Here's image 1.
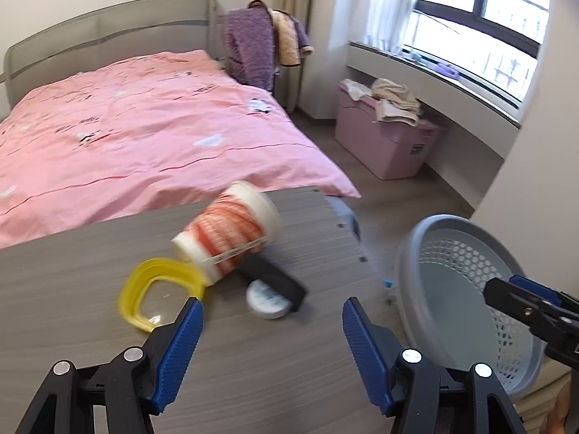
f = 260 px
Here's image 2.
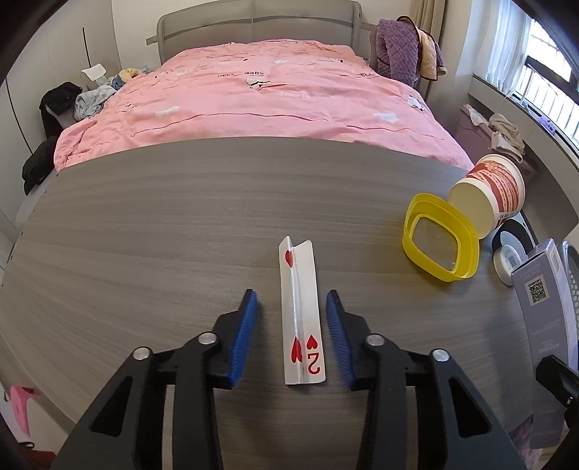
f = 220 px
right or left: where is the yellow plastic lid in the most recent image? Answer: right
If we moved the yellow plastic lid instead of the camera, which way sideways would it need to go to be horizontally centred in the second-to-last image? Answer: right
